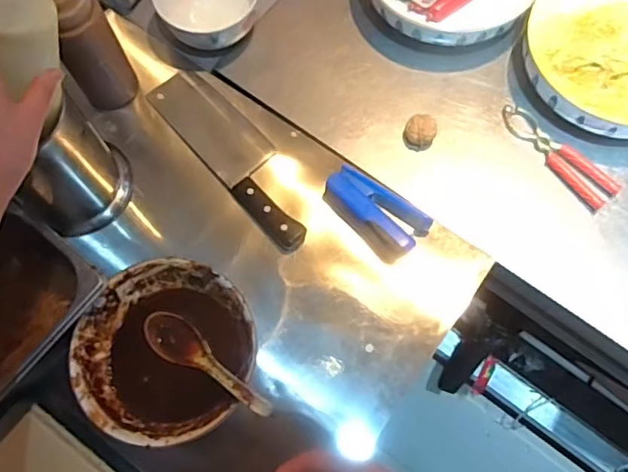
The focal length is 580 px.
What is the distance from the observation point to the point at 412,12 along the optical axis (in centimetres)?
73.9

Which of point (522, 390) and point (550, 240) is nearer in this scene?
point (550, 240)

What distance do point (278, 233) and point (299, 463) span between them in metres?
0.255

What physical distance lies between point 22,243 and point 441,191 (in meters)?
0.481

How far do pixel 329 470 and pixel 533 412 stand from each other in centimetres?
85.9

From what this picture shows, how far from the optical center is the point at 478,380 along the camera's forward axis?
46.60 inches

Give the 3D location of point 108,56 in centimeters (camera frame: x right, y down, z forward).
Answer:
(-23.3, -20.4, 65.2)

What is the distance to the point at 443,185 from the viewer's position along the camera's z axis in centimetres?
70.7

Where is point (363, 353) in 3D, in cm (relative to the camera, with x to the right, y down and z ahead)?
(5.2, 12.4, 60.7)

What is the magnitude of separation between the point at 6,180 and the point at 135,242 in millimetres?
281

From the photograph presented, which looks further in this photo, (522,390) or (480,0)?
(522,390)

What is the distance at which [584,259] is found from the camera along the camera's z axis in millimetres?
662

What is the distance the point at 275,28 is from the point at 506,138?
1.082 feet

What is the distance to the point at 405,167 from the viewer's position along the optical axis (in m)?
0.706

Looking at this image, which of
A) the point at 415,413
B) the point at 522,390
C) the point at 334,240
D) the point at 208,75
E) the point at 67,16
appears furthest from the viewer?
the point at 415,413

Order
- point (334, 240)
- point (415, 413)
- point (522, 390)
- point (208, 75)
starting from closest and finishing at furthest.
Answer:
point (334, 240) → point (208, 75) → point (522, 390) → point (415, 413)

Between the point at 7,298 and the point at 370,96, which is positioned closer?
the point at 7,298

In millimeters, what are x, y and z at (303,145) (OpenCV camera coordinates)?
(-12, -109, 693)

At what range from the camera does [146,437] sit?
525 millimetres

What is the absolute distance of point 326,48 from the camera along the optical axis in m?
0.754

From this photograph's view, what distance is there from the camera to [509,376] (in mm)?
1179

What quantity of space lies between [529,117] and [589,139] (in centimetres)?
7.3

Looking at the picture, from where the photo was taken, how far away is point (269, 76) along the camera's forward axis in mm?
735
